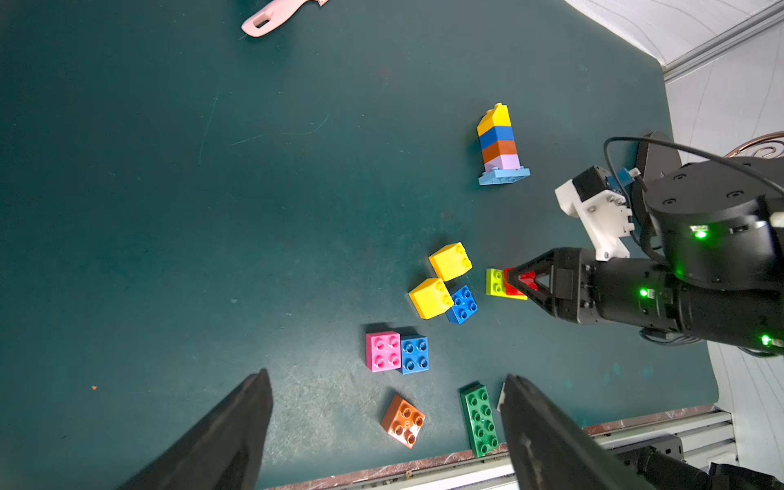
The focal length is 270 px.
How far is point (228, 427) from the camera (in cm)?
7.1
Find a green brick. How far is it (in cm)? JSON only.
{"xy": [477, 410], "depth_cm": 31.2}
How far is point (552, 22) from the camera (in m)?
0.486
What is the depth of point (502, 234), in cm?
37.4
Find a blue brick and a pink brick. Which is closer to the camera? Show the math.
Blue brick: at (464, 308), depth ≈ 31.4 cm
Pink brick: at (382, 359), depth ≈ 27.2 cm
Depths: 27.2 < 31.4
Closer to the camera: pink brick
